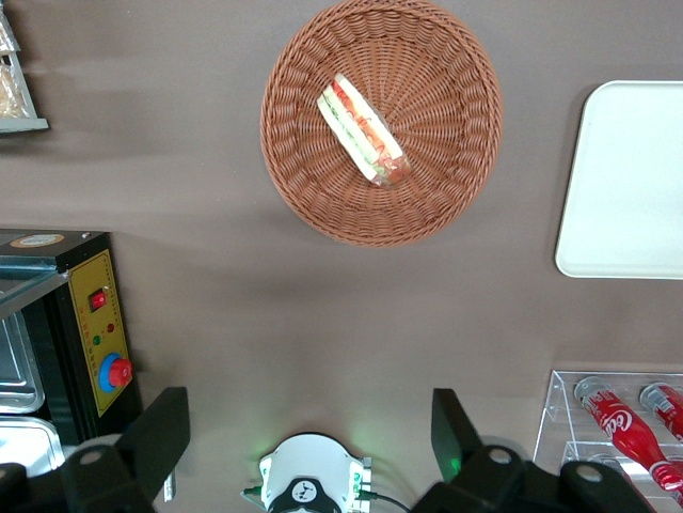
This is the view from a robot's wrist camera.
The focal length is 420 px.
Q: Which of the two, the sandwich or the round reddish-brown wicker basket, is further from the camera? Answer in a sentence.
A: The round reddish-brown wicker basket lies farther out.
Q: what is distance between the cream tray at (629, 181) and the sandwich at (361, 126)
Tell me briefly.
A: Roughly 386 mm in a straight line.
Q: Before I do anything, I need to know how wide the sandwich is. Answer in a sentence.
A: That'd be about 49 mm.
